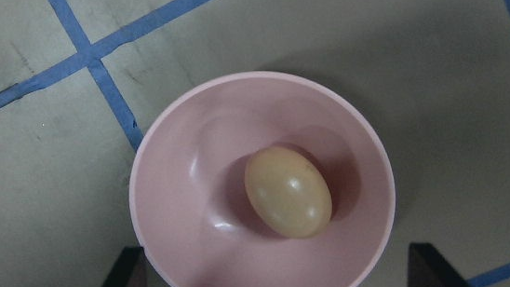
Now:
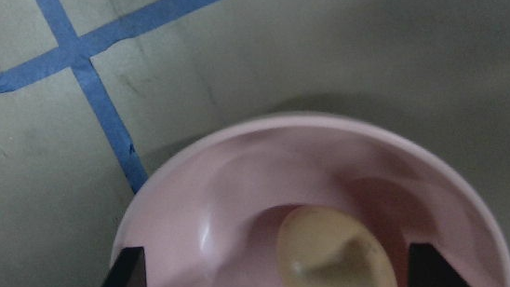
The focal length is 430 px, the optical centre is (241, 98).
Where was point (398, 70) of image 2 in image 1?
[317, 48]
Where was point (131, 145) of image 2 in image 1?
[134, 121]
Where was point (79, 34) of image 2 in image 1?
[92, 42]
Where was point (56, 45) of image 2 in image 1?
[75, 51]
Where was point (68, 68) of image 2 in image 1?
[85, 67]
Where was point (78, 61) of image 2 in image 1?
[92, 62]
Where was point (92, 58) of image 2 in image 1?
[102, 58]
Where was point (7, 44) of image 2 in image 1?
[39, 54]
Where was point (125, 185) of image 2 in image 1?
[131, 152]
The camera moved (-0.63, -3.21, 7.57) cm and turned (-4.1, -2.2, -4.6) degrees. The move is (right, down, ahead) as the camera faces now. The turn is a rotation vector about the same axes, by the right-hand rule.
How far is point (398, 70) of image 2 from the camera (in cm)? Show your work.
In image 1: (317, 48)
Lens distortion: small
Corrected for the turn = (317, 48) rotated by (4.1, 2.2, 4.6) degrees = (340, 23)
Shift in x = 340 - 398 = -58 px
Pixels from centre = 340 - 241 = 99 px
Depth = (focal length × move right - pixels from centre × move ahead) / shift = (430 × (-0.63) - 99 × 7.57) / (-58) = (-270.9 - 749.43) / (-58) = -1020.33 / (-58) = 17.6 cm
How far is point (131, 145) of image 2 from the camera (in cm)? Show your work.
In image 1: (134, 121)
Lens distortion: small
Corrected for the turn = (134, 121) rotated by (4.1, 2.2, 4.6) degrees = (151, 82)
Shift in y = 82 - 145 = -63 px
Pixels from centre = 82 - 98 = -16 px
Depth = (focal length × move down - pixels from centre × move ahead) / shift = (430 × (-3.21) - (-16) × 7.57) / (-63) = (-1380.3 - (-121.12)) / (-63) = -1259.18 / (-63) = 20.0 cm
